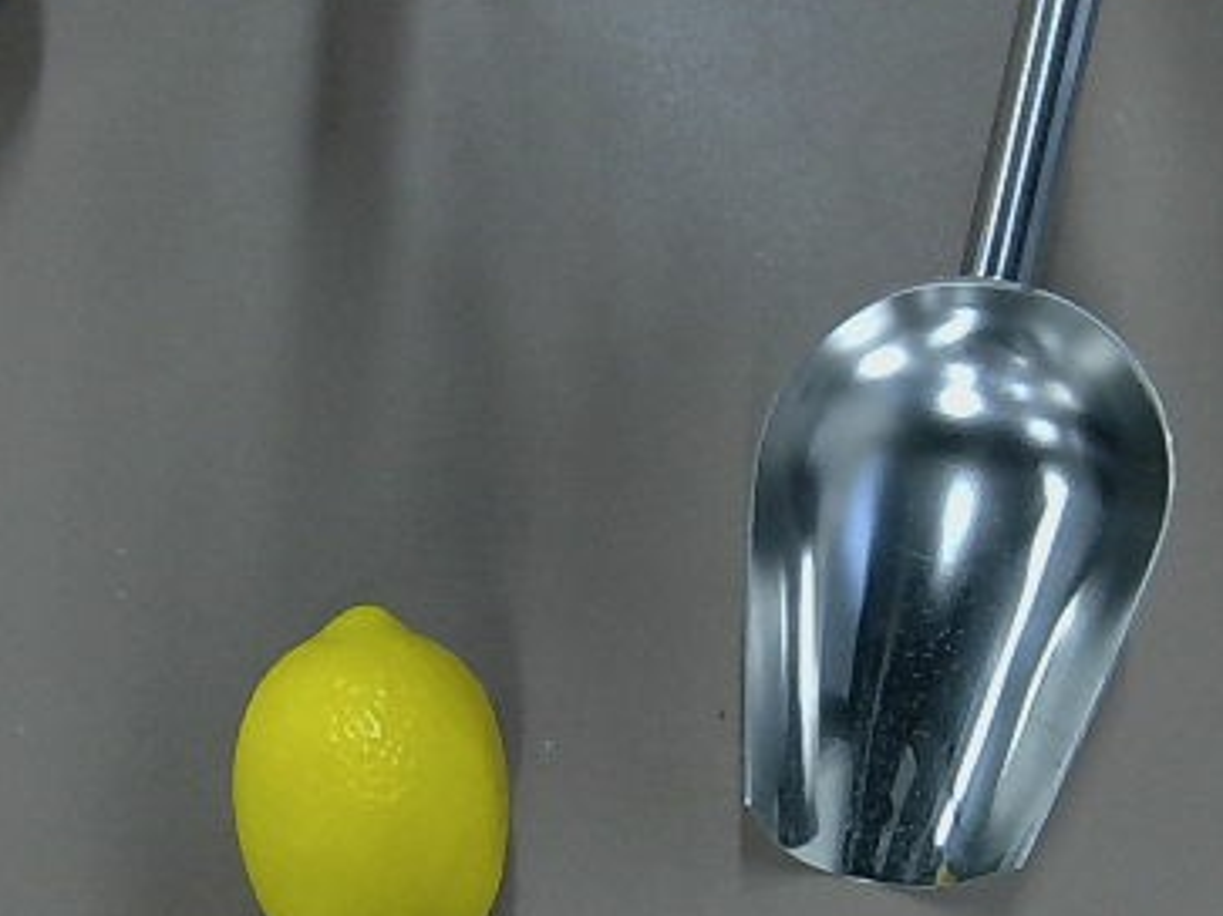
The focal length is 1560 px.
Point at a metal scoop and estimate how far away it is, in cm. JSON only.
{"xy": [961, 456], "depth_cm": 37.1}
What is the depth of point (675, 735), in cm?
40.4
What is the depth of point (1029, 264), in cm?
36.8
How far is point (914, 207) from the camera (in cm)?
41.4
